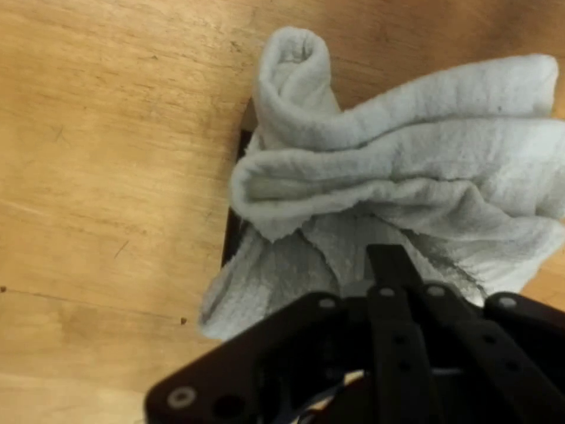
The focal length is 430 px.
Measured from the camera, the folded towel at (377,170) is 16.0 centimetres away.
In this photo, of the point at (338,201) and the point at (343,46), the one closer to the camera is the point at (338,201).
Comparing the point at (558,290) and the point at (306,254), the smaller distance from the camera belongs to the point at (306,254).
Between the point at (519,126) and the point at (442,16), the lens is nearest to the point at (519,126).
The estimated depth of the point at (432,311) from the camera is 11.5 centimetres.
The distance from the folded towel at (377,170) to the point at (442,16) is 18.2 centimetres.
